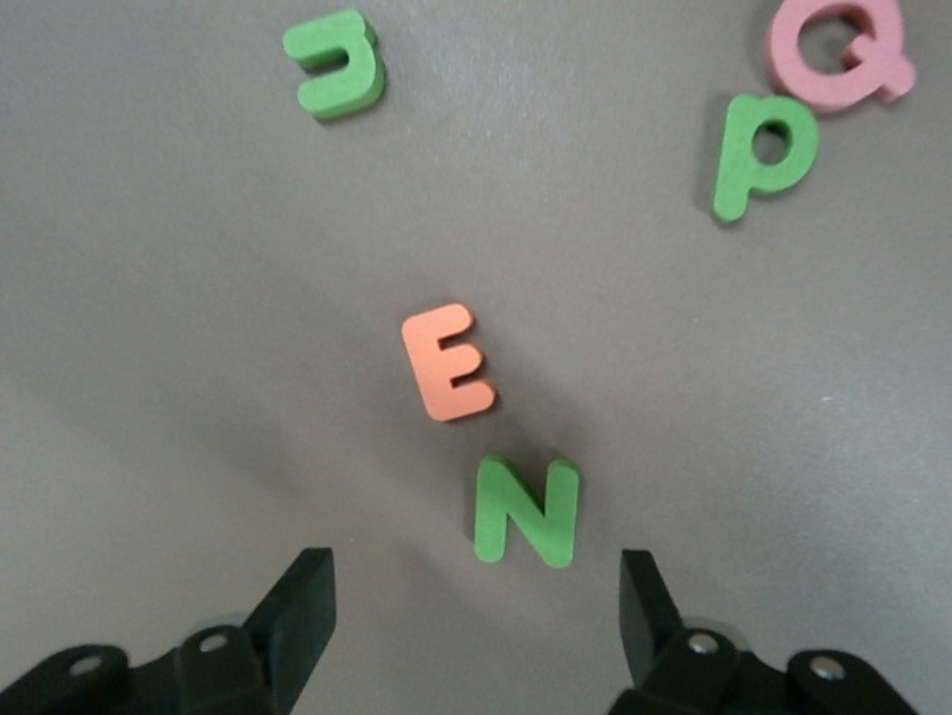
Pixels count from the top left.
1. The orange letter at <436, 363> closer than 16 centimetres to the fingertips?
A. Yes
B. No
A. Yes
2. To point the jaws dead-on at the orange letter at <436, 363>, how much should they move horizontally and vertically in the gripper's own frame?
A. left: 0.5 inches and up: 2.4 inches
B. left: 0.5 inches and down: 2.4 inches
A. left: 0.5 inches and up: 2.4 inches
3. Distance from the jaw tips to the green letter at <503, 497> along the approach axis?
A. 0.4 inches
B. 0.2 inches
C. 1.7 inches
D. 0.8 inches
D. 0.8 inches
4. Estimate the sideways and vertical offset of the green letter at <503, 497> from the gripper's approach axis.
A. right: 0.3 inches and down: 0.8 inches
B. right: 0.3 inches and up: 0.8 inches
B. right: 0.3 inches and up: 0.8 inches
